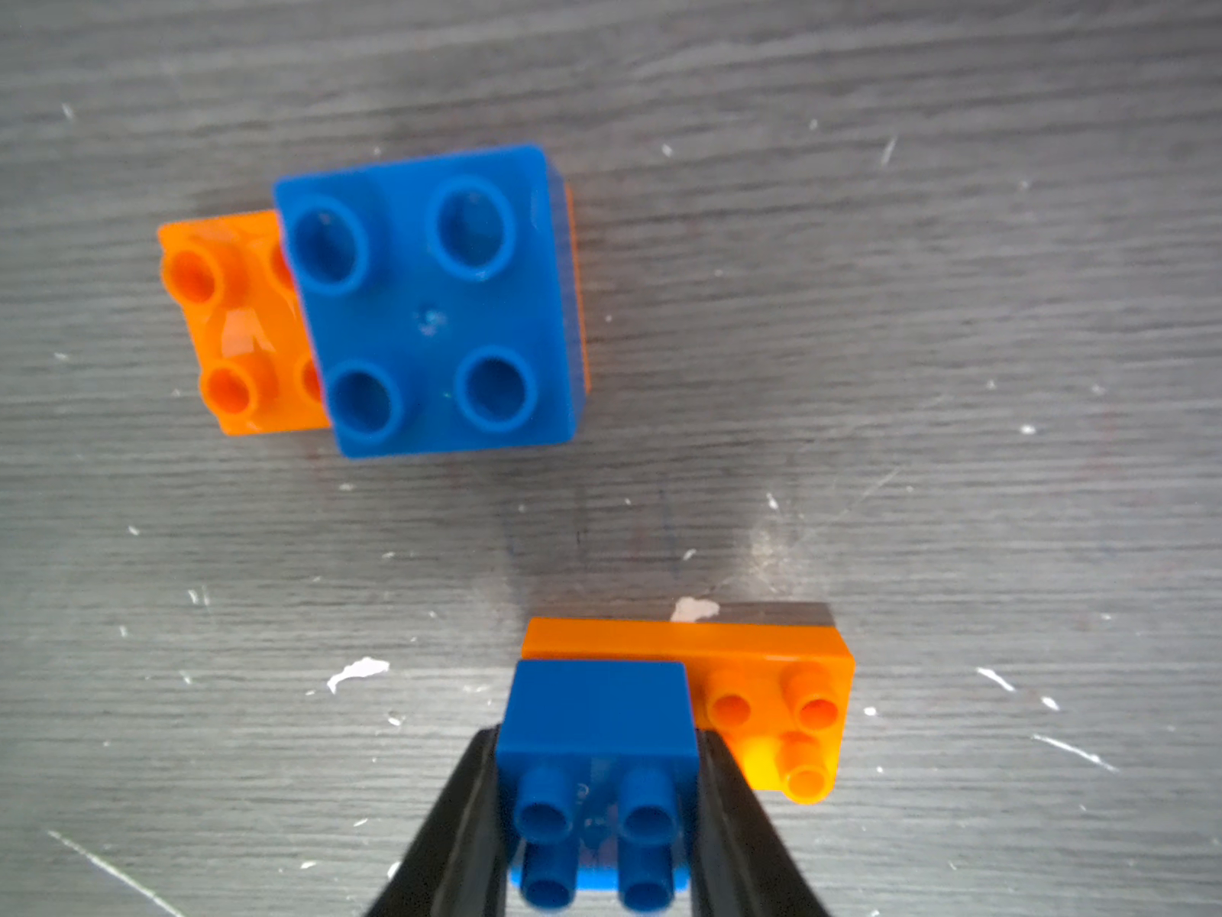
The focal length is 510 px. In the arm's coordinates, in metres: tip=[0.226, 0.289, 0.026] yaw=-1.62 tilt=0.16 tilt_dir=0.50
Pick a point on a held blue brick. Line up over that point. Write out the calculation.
Held blue brick: at (599, 706)
Going straight down, the gripper lands at: (620, 753)
Offset right in the picture ≈ -0.003 m
Offset up in the picture ≈ 0.014 m
Picture right, in the arm's axes = (cos(yaw), sin(yaw)) = (cos(-1.62), sin(-1.62)) = (-0.049, -0.999)
Picture up, in the arm's axes = (-sin(yaw), cos(yaw)) = (0.999, -0.049)
Move = offset right × picture right + offset up × picture up = -0.003 × (-0.049, -0.999) + 0.014 × (0.999, -0.049) = (0.014, 0.002) m
Goal = tip + move = (0.226, 0.289) + (0.014, 0.002) = (0.240, 0.291) m
Distance to move = √(0.014² + 0.002²) = 0.014 m
Lined up before moving (within 0.02 m)? 0.014 < 0.02, so yes
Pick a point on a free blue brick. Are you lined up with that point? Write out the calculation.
Free blue brick: at (431, 300)
Going straight down, the gripper lands at: (620, 753)
Offset right in the picture ≈ -0.021 m
Offset up in the picture ≈ 0.075 m
Picture right, in the arm's axes = (cos(yaw), sin(yaw)) = (cos(-1.62), sin(-1.62)) = (-0.049, -0.999)
Picture up, in the arm's axes = (-sin(yaw), cos(yaw)) = (0.999, -0.049)
Move = offset right × picture right + offset up × picture up = -0.021 × (-0.049, -0.999) + 0.075 × (0.999, -0.049) = (0.076, 0.017) m
Goal = tip + move = (0.226, 0.289) + (0.076, 0.017) = (0.302, 0.306) m
Distance to move = √(0.076² + 0.017²) = 0.078 m
Lined up (within 0.02 m)? 0.078 ≥ 0.02, so no
